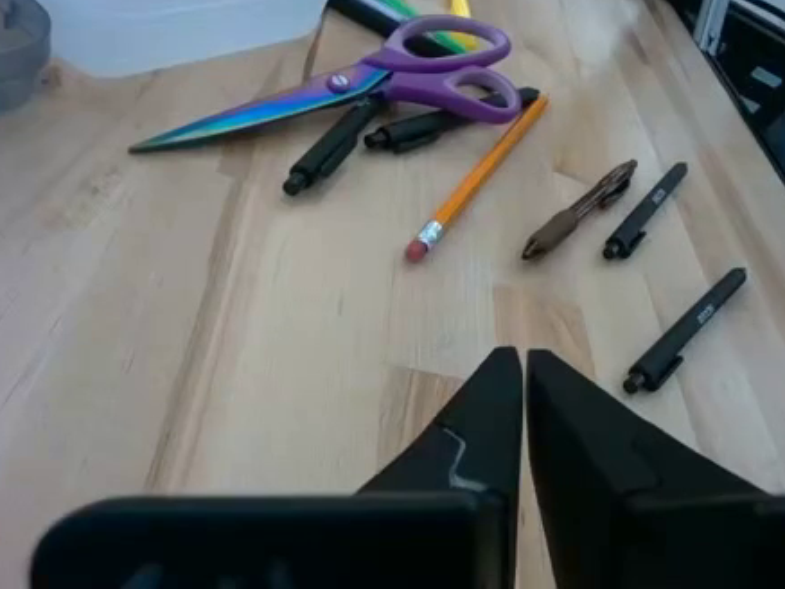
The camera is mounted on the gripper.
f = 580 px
the orange pencil distance along gripper axis: 125 millimetres
the brown pen side-to-side offset from the fingertips: right 66 millimetres
gripper advance needed to reach the brown pen: 215 millimetres
the orange pencil left or right of hand: left
